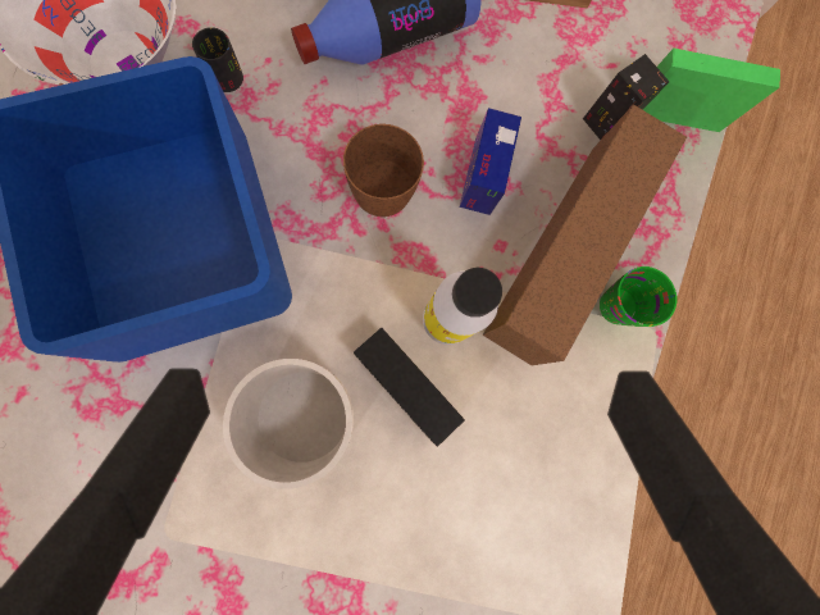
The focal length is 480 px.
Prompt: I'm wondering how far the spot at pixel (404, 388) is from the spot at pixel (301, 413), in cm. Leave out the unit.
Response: 9.3

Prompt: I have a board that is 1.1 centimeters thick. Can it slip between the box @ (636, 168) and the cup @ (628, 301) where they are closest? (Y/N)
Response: Y

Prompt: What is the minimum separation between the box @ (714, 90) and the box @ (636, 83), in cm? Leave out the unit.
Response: 0.9

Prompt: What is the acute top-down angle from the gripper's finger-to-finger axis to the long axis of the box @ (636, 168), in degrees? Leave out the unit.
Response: 58

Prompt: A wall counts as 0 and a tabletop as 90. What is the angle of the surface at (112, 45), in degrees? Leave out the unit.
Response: 90

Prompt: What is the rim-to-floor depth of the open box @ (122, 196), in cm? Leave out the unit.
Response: 8.5

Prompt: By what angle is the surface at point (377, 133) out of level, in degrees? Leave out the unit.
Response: 86

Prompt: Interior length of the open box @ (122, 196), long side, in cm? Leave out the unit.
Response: 17.0

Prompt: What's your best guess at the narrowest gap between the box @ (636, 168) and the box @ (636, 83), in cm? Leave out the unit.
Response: 1.1

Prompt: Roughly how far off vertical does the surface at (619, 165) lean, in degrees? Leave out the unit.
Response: 90

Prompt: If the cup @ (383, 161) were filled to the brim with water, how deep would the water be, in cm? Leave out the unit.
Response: 5.0

